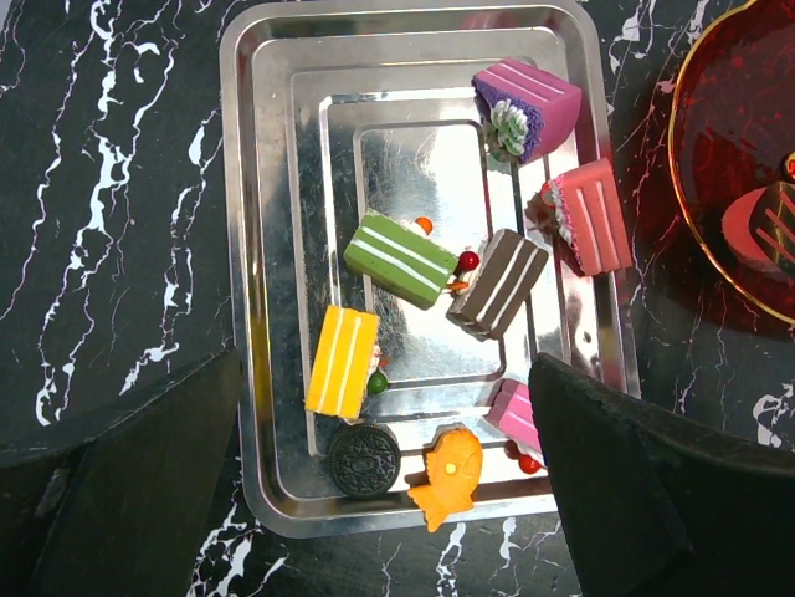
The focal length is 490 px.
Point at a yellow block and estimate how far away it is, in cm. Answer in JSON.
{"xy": [349, 332], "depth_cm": 29.2}
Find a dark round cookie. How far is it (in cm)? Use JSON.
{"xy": [363, 453], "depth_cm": 29.9}
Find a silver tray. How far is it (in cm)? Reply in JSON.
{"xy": [352, 115], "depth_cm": 33.2}
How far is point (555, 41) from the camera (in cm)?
34.3
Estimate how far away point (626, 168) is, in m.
0.339
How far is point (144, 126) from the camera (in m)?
0.325
